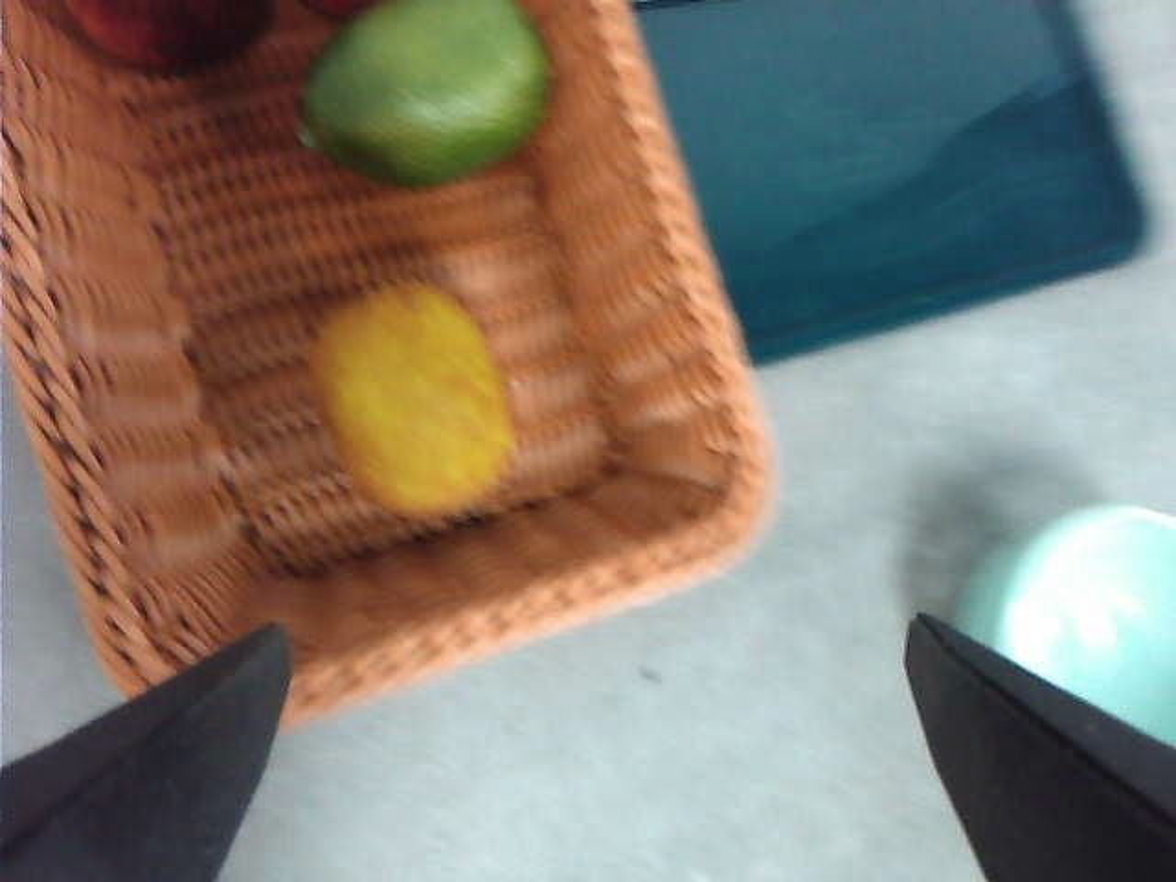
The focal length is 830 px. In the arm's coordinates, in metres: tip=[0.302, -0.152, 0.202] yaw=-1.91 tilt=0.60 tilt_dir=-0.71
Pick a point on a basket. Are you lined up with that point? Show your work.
Basket: at (111, 462)
Spot straight below the gripper: (510, 629)
Error right in the image ≈ -0.105 m
Error up in the image ≈ 0.045 m
Image right, in the arm's axes = (cos(yaw), sin(yaw)) = (cos(-1.91), sin(-1.91)) = (-0.333, -0.943)
Image up, in the arm's axes = (-sin(yaw), cos(yaw)) = (0.943, -0.333)
Move = error right * image right + error up * image up = -0.105 * (-0.333, -0.943) + 0.045 * (0.943, -0.333) = (0.077, 0.084) m
Goal = tip + move = (0.302, -0.152) + (0.077, 0.084) = (0.379, -0.068) m
Length of the move = sqrt(0.077^2 + 0.084^2) = 0.114 m
Lined up (within 0.02 m)? 0.114 >= 0.02, so no
